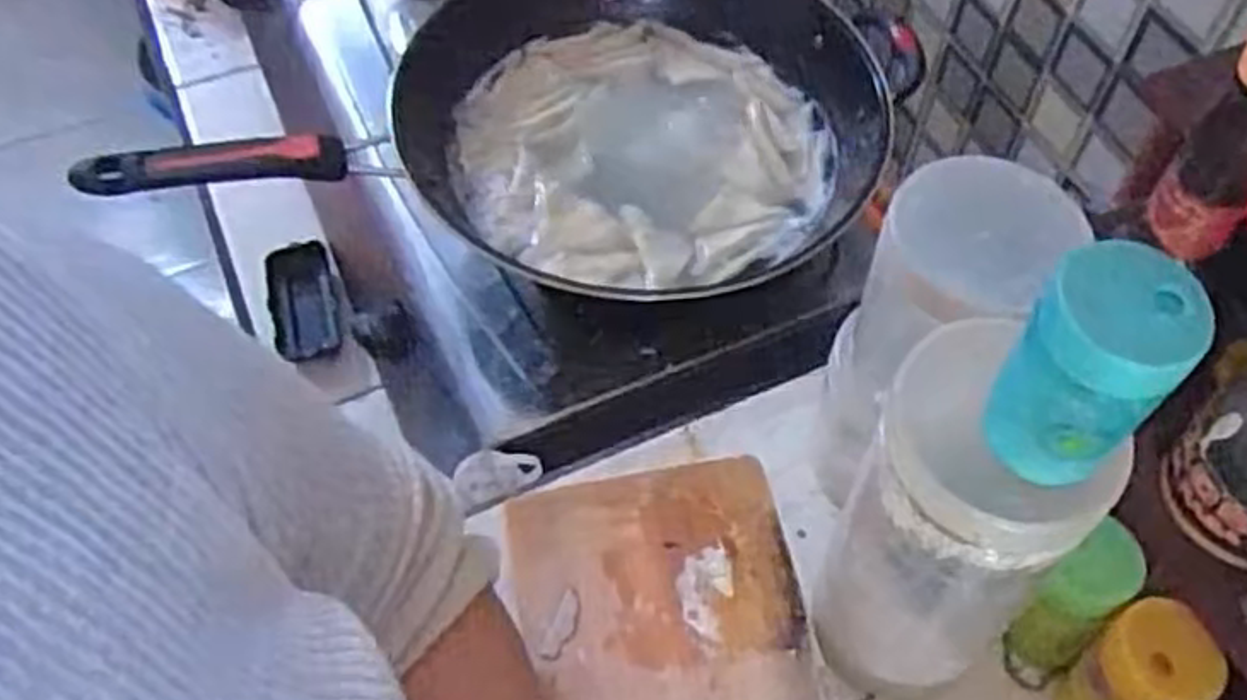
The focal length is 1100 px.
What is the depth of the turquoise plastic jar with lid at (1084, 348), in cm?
36.2
